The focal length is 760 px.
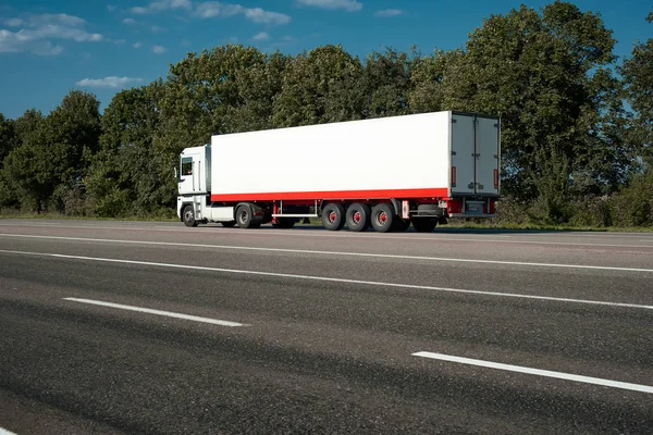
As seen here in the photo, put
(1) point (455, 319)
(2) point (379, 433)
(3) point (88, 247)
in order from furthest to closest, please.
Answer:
(3) point (88, 247) > (1) point (455, 319) > (2) point (379, 433)

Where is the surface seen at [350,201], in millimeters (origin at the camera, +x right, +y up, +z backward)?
(810, 522, -25219)

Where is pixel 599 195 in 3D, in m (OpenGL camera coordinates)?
(13.45, 1.10, -37.62)

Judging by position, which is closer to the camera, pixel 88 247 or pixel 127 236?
pixel 88 247

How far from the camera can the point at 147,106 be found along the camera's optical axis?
7038cm

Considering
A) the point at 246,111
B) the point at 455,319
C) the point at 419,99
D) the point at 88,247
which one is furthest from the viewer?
the point at 246,111

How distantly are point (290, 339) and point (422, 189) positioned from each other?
671 inches

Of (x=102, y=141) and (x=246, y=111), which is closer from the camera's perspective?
(x=246, y=111)

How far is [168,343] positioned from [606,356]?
3407 millimetres

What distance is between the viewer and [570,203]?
30844 mm

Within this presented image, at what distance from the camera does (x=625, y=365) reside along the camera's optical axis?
5246mm

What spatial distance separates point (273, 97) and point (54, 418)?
57375 mm

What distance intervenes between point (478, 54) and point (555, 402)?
1488 inches

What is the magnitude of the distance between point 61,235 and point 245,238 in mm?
6490

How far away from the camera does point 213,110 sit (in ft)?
213

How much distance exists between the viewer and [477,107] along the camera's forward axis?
3747 cm

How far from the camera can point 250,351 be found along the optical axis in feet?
19.2

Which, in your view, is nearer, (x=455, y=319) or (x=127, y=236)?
(x=455, y=319)

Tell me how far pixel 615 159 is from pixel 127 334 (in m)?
35.3

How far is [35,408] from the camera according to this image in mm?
4410

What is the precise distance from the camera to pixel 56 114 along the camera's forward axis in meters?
74.8

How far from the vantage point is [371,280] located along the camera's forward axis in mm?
10453

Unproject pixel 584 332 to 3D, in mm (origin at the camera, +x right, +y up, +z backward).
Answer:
(2209, -981, -6516)
